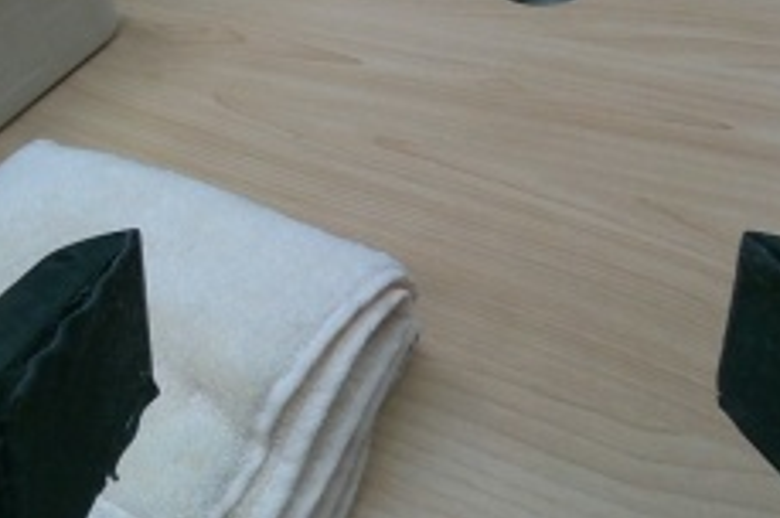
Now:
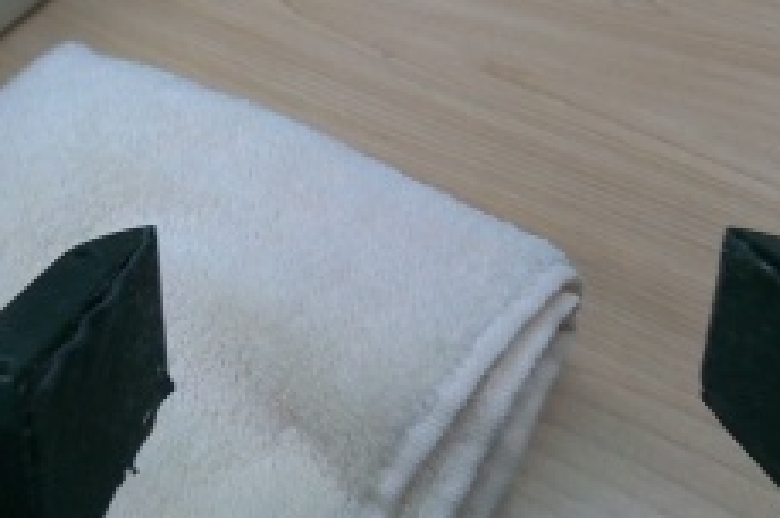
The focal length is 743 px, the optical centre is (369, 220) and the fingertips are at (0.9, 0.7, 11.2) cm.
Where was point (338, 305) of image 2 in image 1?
[230, 304]
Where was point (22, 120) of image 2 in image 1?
[2, 195]
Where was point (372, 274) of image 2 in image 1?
[256, 283]
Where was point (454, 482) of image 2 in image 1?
[310, 419]
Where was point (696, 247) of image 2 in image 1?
[533, 264]
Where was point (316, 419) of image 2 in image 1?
[212, 383]
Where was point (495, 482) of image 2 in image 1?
[347, 425]
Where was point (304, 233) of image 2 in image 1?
[209, 259]
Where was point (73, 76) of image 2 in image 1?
[41, 162]
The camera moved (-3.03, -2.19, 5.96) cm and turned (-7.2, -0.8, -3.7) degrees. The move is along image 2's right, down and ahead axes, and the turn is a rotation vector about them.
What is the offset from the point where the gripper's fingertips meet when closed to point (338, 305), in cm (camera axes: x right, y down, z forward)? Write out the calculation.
In image 1: (230, 304)
Lens distortion: small
With the camera's turn undone = (230, 304) rotated by (7.2, 0.8, 3.7) degrees = (239, 202)
Shift in y = 202 - 305 = -103 px
Pixels from centre = 202 - 220 = -18 px
Depth = (focal length * move down - pixels from centre * move ahead) / shift = (743 * (-2.19) - (-18) * 5.96) / (-103) = (-1627.17 - (-107.28)) / (-103) = -1519.89 / (-103) = 14.8 cm
Right of the camera = (x - centre x) * depth / focal length = (338 - 369) * 14.8 / 743 = -0.6 cm
Down from the camera = (y - centre y) * depth / focal length = (305 - 220) * 14.8 / 743 = 1.7 cm
Offset = (right, down, depth) - fingertips = (-0.6, 1.7, 14.8) - (0.9, 0.7, 11.2) = (-1.5, 1.0, 3.6) cm
Between the fingers? no
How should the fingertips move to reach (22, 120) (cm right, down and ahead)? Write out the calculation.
In image 1: (2, 195)
Lens distortion: small
With the camera's turn undone = (2, 195) rotated by (7.2, 0.8, 3.7) degrees = (15, 78)
Shift in y = 78 - 120 = -42 px
Pixels from centre = 78 - 220 = -142 px
Depth = (focal length * move down - pixels from centre * move ahead) / shift = (743 * (-2.19) - (-142) * 5.96) / (-42) = (-1627.17 - (-846.32)) / (-42) = -780.85 / (-42) = 18.6 cm
Right of the camera = (x - centre x) * depth / focal length = (22 - 369) * 18.6 / 743 = -8.7 cm
Down from the camera = (y - centre y) * depth / focal length = (120 - 220) * 18.6 / 743 = -2.5 cm
Offset = (right, down, depth) - fingertips = (-8.7, -2.5, 18.6) - (0.9, 0.7, 11.2) = (-9.6, -3.2, 7.4) cm
Between the fingers? no
